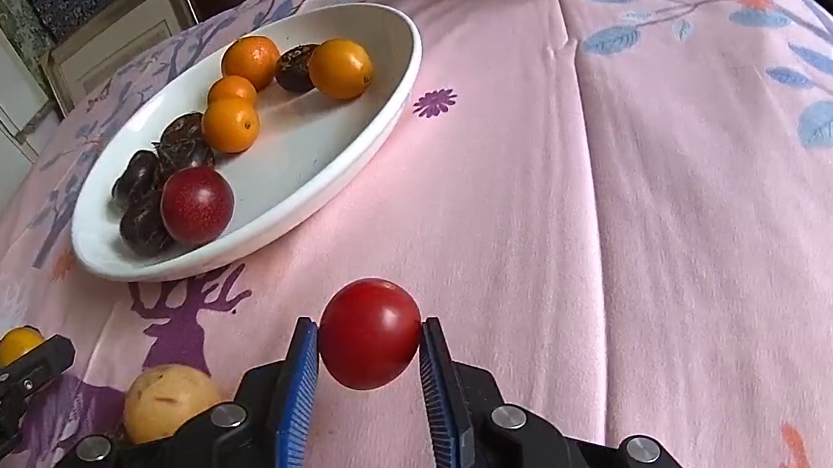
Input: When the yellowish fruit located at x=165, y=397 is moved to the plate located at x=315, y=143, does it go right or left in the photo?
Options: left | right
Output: right
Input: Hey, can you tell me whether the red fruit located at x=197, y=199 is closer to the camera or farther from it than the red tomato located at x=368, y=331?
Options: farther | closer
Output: farther
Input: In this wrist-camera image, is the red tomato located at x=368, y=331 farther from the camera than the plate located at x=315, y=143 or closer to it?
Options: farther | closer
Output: closer
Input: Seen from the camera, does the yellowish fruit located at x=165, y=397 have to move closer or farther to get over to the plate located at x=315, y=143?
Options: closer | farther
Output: farther
